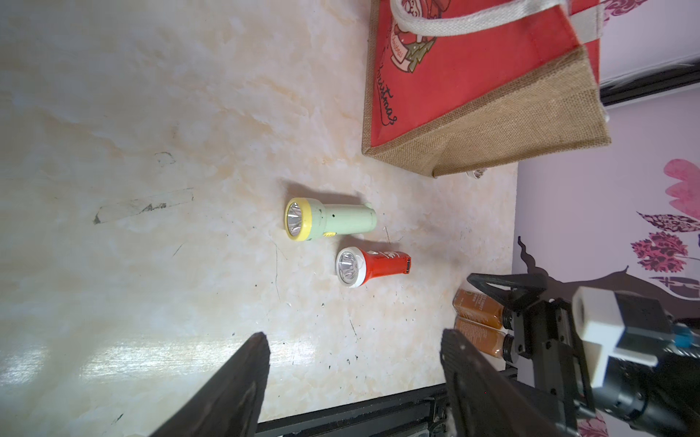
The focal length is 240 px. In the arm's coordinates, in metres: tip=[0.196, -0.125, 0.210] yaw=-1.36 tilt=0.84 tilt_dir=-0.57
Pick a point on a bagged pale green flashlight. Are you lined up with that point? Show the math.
Bagged pale green flashlight: at (312, 219)
Going straight down, the gripper lands at: (233, 277)
Gap right in the picture ≈ 0.064 m
Gap up in the picture ≈ 0.057 m
Picture right, in the arm's axes = (cos(yaw), sin(yaw)) = (cos(-1.36), sin(-1.36)) = (0.209, -0.978)
Picture up, in the arm's axes = (-sin(yaw), cos(yaw)) = (0.978, 0.209)
Move = gap right * picture right + gap up * picture up = 0.064 * (0.209, -0.978) + 0.057 * (0.978, 0.209) = (0.069, -0.051) m
Goal = tip + move = (0.196, -0.125) + (0.069, -0.051) = (0.265, -0.176) m
Distance to move = sqrt(0.069^2 + (-0.051)^2) = 0.086 m
Lined up (within 0.02 m)? 0.086 >= 0.02, so no
